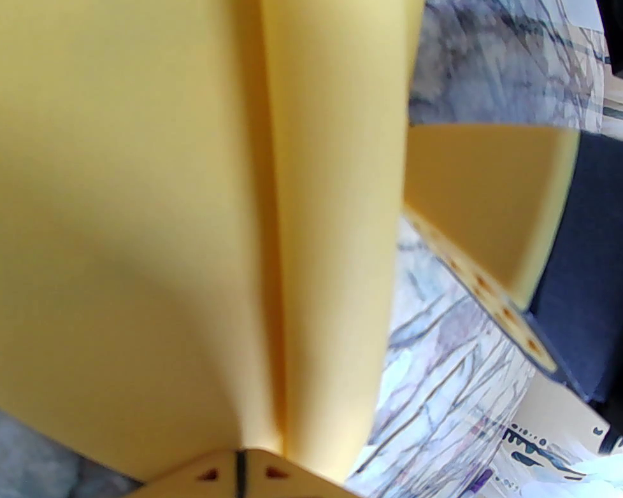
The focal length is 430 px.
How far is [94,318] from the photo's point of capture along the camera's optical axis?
0.05 metres

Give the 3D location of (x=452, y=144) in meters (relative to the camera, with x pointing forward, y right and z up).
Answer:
(0.083, 0.030, 0.021)

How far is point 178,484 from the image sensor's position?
6.8 cm

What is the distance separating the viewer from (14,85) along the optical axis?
3.8 centimetres

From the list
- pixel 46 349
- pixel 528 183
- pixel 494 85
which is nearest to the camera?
pixel 46 349

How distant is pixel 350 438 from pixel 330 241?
0.06 m

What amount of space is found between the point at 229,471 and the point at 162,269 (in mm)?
44

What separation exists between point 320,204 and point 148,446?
53 mm

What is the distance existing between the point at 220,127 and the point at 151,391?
0.04 m

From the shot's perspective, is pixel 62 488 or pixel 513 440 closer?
pixel 62 488

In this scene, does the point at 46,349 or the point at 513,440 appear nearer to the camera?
the point at 46,349

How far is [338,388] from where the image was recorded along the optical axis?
8.4 cm

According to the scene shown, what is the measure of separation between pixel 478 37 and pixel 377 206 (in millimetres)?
85

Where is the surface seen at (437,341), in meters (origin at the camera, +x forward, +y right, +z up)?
(0.155, 0.049, -0.035)

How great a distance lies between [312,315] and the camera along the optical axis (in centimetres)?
7.6

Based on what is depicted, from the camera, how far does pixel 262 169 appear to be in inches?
2.66

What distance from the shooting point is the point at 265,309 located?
3.03 inches

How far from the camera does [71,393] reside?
55 mm

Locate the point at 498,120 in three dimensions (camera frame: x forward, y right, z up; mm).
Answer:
(140, 71, 46)

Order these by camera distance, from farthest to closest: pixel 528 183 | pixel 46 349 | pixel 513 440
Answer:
pixel 513 440 → pixel 528 183 → pixel 46 349

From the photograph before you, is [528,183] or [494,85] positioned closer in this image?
[528,183]

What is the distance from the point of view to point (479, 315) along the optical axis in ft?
0.62

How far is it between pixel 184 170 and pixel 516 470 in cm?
79.7
